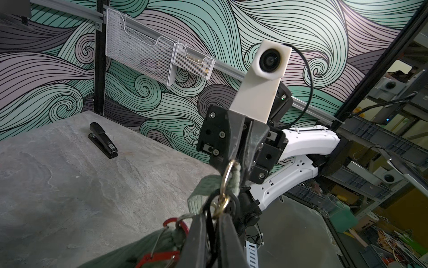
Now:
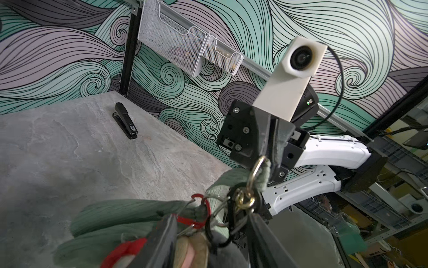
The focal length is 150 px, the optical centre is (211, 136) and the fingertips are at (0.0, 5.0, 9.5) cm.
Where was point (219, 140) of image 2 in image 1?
[199, 146]
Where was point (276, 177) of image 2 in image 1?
[251, 179]
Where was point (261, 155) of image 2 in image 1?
[230, 159]
